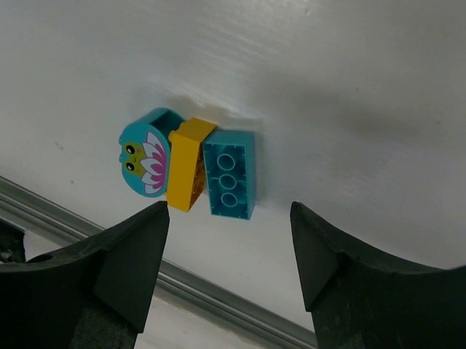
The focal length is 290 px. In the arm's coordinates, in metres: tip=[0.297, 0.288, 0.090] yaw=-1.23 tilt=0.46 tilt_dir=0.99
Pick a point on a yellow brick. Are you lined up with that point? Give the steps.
Yellow brick: at (186, 176)
Where the gripper would land: (258, 157)
Offset right in the image ≈ -0.045 m
Offset up in the image ≈ -0.011 m
Image right, in the arm's axes = (cos(yaw), sin(yaw)) = (cos(-1.23), sin(-1.23)) = (0.334, -0.942)
Image up, in the arm's axes = (-sin(yaw), cos(yaw)) = (0.942, 0.334)
Move = offset right × image right + offset up × image up = -0.045 × (0.334, -0.942) + (-0.011) × (0.942, 0.334) = (-0.025, 0.039) m
Target = tip + move = (0.297, 0.288) + (-0.025, 0.039) = (0.272, 0.327) m
Length of the move = √((-0.025)² + 0.039²) = 0.046 m
Lined up (within 0.02 m)? 0.046 ≥ 0.02, so no
